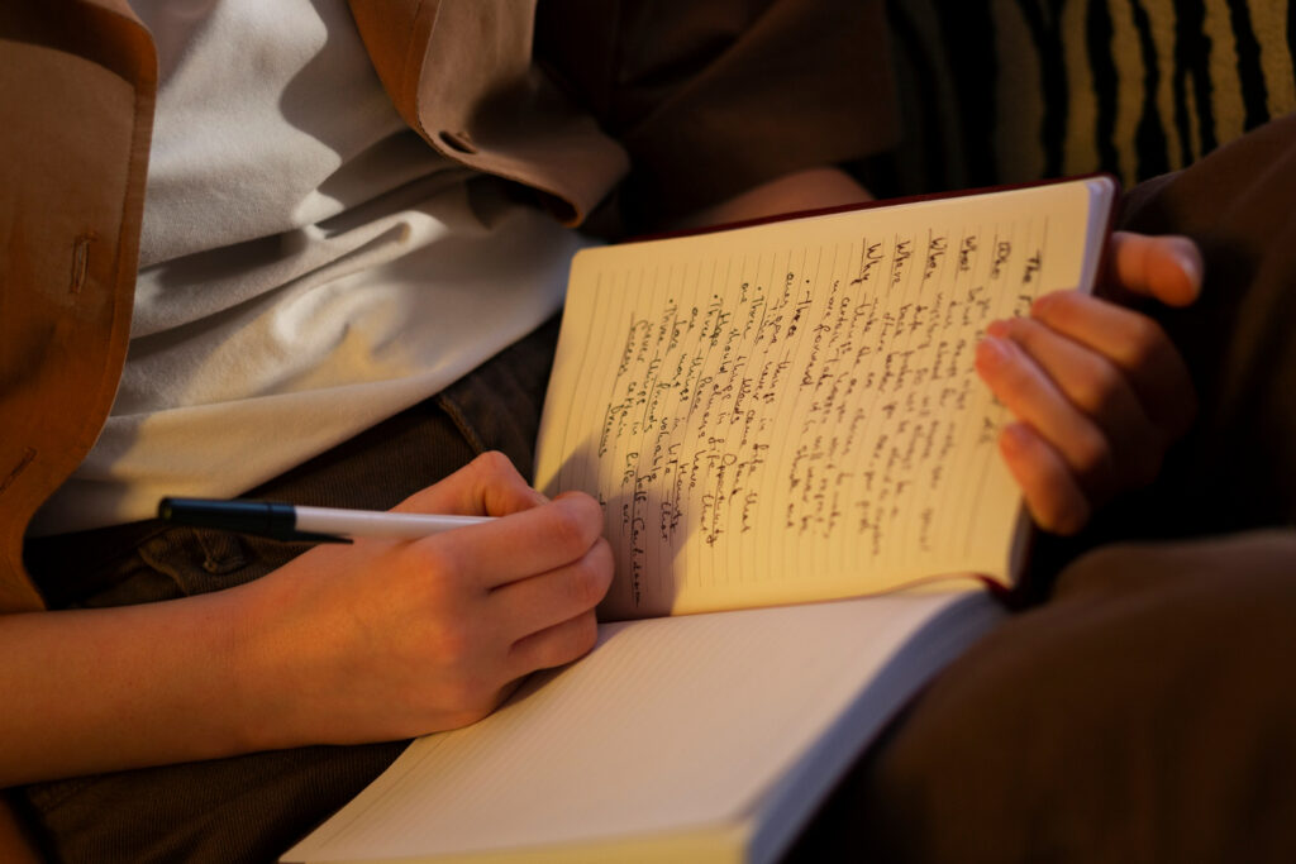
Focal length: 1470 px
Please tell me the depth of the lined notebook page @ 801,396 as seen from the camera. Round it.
Roughly 51 cm
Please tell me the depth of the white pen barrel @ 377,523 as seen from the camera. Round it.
Roughly 47 cm
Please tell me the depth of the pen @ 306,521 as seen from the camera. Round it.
Roughly 44 cm
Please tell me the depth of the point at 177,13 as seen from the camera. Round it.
Roughly 54 cm
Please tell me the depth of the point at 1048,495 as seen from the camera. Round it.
Roughly 44 cm
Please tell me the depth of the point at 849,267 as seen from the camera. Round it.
Roughly 53 cm
